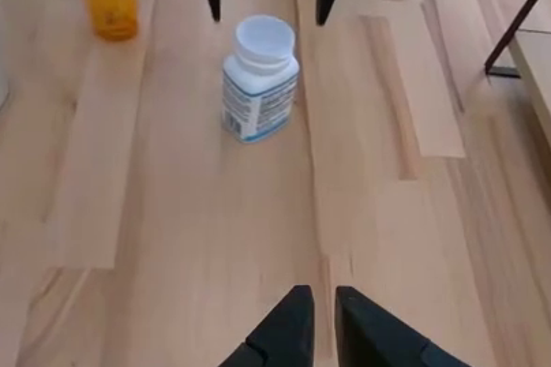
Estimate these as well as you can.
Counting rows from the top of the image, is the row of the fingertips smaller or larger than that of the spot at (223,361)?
smaller
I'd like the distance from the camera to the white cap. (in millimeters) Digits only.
289
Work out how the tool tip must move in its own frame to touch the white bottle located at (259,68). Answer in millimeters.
29 to the left, 52 up, 214 forward
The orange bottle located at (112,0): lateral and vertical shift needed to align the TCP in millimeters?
151 to the left, 103 up
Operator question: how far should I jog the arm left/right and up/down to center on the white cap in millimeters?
26 to the left, 74 up
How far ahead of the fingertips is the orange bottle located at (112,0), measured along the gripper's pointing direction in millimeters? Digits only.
297
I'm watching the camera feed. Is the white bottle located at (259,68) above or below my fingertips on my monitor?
above
